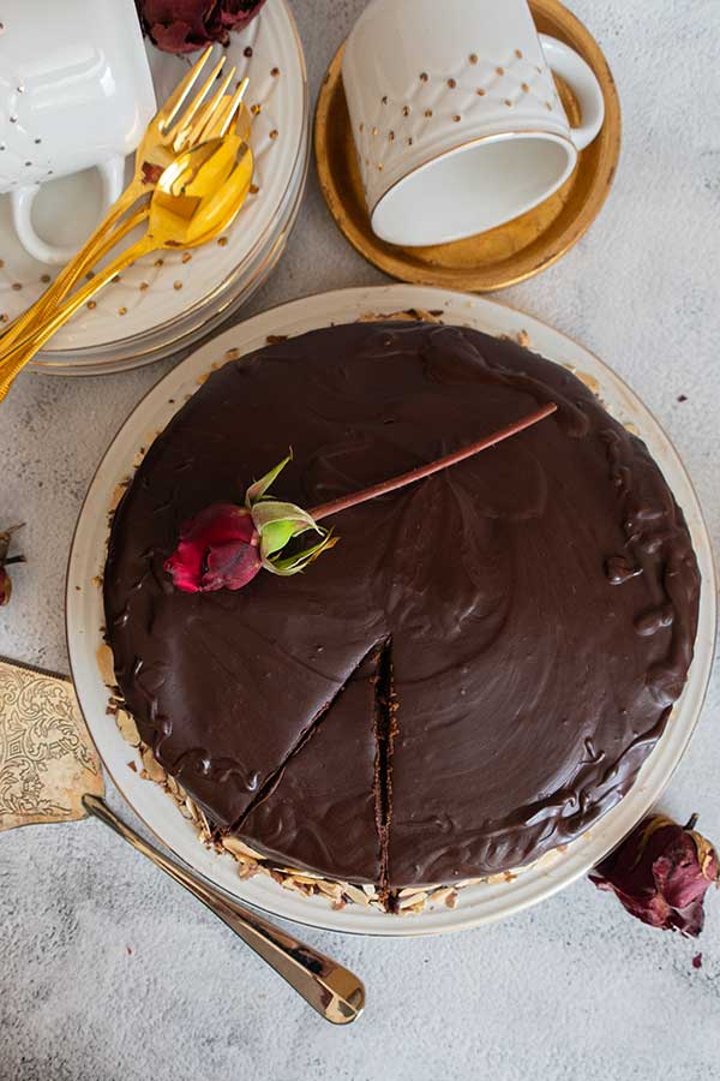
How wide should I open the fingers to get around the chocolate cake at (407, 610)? 21.7 centimeters.
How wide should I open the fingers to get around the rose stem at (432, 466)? 0.4 centimeters.
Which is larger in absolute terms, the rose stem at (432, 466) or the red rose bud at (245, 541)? The rose stem.
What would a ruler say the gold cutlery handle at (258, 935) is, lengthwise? 16.4 centimeters.
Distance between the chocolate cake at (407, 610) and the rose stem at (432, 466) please 5.3 centimeters.
